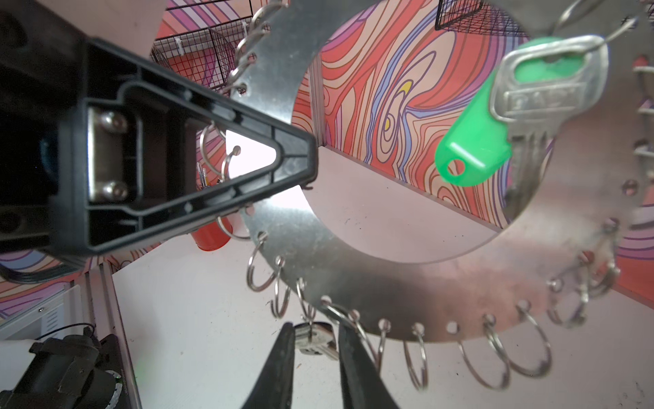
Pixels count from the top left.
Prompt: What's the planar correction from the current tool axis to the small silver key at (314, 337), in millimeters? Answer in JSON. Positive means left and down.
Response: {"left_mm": -1, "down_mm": 4}

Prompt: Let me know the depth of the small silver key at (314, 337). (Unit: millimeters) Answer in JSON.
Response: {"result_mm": 98}

